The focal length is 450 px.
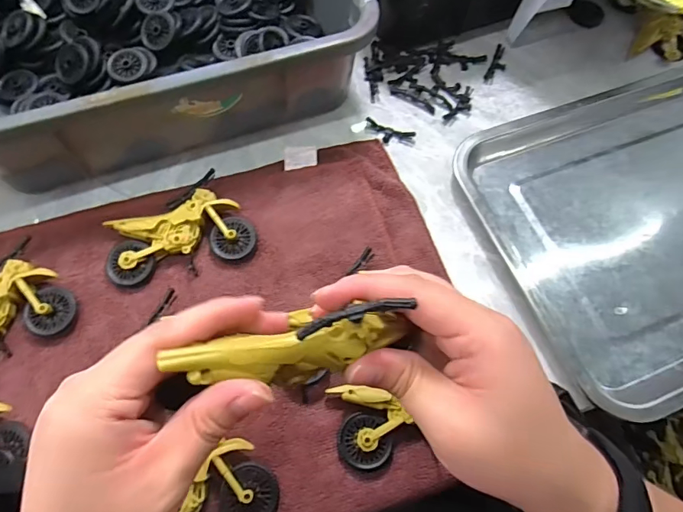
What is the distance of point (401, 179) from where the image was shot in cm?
42.1

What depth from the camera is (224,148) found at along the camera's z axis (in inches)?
16.65

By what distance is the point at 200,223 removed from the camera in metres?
0.370

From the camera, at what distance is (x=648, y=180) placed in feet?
1.423

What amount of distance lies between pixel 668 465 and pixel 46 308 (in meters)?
1.076

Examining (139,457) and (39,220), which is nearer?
(139,457)

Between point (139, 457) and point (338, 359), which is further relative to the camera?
point (338, 359)

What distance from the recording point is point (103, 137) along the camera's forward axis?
1.194 feet

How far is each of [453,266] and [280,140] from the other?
0.198m

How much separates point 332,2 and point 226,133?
0.193m

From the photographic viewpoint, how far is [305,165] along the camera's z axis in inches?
16.17

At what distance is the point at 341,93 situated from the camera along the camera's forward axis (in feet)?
1.411

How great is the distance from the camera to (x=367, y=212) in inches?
15.68

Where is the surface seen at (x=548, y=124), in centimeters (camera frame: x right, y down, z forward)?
(19.5, -12.5, 43.7)

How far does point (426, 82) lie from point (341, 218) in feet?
0.598

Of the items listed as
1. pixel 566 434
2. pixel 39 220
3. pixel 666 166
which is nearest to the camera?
pixel 566 434

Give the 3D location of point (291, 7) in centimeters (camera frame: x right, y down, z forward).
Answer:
(-5.5, -27.2, 48.7)

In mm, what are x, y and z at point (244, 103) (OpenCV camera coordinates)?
(-84, -132, 387)

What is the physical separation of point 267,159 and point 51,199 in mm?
195

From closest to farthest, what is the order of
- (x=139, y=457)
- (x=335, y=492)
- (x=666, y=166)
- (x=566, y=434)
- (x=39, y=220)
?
(x=139, y=457) < (x=566, y=434) < (x=335, y=492) < (x=39, y=220) < (x=666, y=166)

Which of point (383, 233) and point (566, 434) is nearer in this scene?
point (566, 434)

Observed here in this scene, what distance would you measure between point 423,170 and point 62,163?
317 mm

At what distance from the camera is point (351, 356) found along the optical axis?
0.194 metres
